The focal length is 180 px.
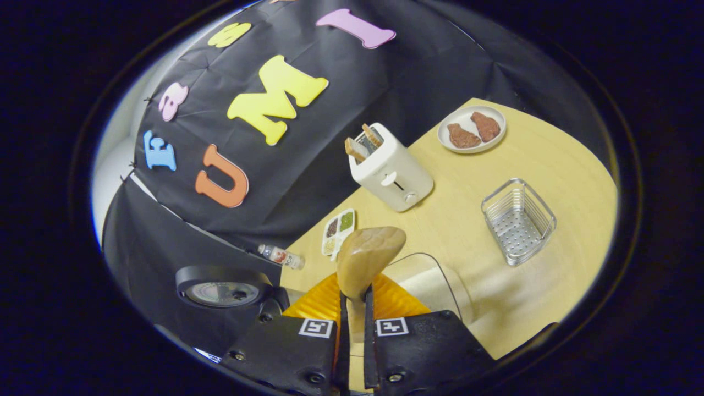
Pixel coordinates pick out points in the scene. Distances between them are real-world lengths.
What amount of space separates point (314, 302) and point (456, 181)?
392mm

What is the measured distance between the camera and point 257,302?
305 millimetres

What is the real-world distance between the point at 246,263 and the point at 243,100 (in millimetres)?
967

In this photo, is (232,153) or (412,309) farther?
(232,153)

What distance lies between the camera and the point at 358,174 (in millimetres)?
372

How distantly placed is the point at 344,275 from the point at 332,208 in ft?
2.414

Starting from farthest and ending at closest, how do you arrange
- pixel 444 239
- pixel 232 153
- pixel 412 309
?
pixel 232 153
pixel 444 239
pixel 412 309

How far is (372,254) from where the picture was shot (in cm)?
8.7

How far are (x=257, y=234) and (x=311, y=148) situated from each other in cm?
60.7

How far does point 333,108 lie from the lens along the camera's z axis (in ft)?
1.850

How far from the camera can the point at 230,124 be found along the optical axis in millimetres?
543

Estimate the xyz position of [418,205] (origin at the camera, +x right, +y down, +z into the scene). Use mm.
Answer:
(156, 10, 409)

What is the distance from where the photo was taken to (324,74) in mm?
478

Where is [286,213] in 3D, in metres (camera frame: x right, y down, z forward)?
(-0.327, 0.060, 0.817)

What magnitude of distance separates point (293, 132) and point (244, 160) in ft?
0.875

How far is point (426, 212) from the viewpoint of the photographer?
379 millimetres

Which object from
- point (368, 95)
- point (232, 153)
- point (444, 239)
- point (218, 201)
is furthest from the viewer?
point (218, 201)

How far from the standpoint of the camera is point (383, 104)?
22.10 inches

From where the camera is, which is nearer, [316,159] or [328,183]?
[316,159]

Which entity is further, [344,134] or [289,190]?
[289,190]

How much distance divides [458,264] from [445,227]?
3.65 inches

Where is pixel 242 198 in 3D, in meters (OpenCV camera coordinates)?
(-0.547, -0.022, 0.744)

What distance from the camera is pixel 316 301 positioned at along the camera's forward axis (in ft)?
0.298
